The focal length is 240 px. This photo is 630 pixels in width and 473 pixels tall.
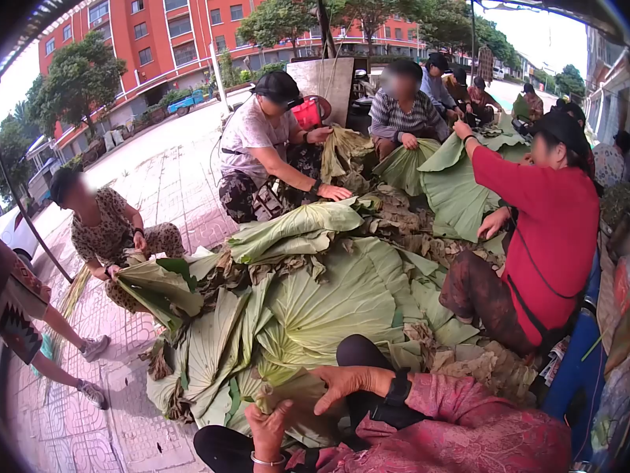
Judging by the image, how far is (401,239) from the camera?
0.937 meters

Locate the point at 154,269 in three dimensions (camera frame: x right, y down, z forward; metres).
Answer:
(-0.551, 0.108, 0.688)

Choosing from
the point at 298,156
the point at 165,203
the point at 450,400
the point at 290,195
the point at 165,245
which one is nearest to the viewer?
the point at 450,400

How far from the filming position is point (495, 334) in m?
0.603

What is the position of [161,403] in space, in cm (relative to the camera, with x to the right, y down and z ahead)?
(-69.6, 72.8, 71.1)

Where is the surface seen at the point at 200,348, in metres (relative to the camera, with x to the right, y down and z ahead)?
(-0.467, 0.443, 0.819)

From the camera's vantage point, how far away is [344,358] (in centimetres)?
50.2

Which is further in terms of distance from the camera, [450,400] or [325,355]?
[325,355]

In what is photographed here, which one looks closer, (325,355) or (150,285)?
(325,355)

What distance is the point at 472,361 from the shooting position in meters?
0.480

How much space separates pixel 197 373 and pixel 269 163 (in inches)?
38.08

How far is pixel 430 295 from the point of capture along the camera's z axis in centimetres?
86.4

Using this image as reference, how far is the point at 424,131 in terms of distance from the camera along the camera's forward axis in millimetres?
1414

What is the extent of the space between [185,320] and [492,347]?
126.4 centimetres

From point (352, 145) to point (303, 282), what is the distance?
2.241ft

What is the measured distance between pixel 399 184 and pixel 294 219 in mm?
918

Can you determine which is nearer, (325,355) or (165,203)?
(325,355)

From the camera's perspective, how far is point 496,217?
69.9 cm

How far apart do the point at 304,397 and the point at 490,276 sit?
618 millimetres

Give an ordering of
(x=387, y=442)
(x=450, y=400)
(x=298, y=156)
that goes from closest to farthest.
1. (x=387, y=442)
2. (x=450, y=400)
3. (x=298, y=156)

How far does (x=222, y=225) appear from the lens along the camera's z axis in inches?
64.68

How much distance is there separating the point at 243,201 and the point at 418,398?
1.026 meters

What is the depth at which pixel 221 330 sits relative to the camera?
78.4 cm
